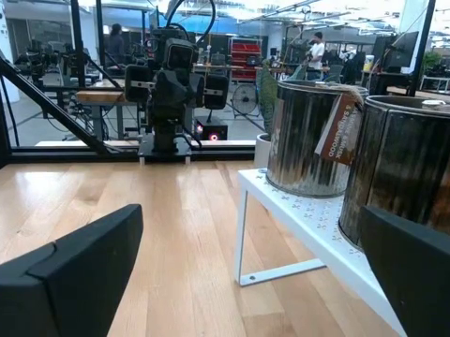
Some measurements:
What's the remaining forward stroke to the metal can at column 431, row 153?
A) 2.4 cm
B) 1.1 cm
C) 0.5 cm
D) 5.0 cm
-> D
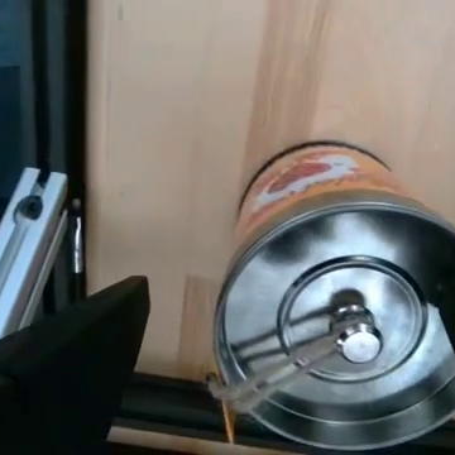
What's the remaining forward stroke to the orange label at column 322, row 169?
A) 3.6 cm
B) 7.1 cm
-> A
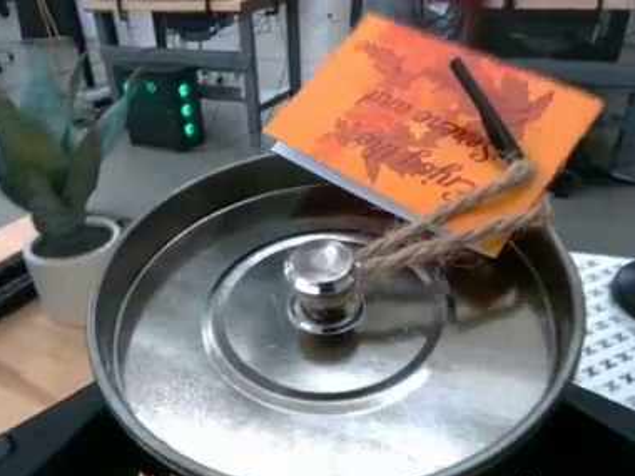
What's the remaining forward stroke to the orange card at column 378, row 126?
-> 1.4 cm
